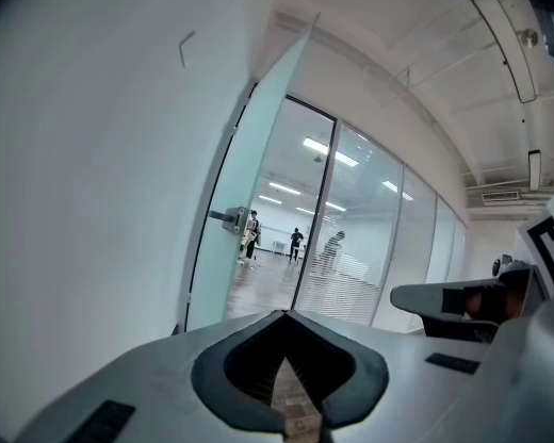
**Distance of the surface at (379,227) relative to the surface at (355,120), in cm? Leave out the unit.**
120.6

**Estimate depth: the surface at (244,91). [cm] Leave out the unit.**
121.0

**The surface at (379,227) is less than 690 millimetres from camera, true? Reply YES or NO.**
NO

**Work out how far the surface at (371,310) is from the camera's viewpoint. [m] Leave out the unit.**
1.567

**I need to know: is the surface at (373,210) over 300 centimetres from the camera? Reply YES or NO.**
NO

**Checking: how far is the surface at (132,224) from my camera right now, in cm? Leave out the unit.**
39.0

